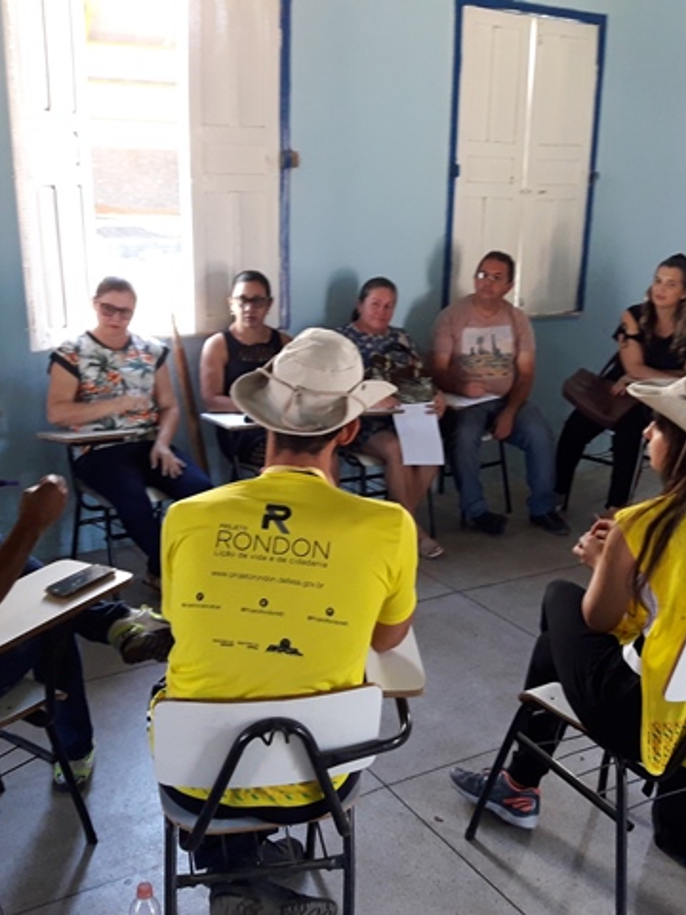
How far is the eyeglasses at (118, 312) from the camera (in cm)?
380.3
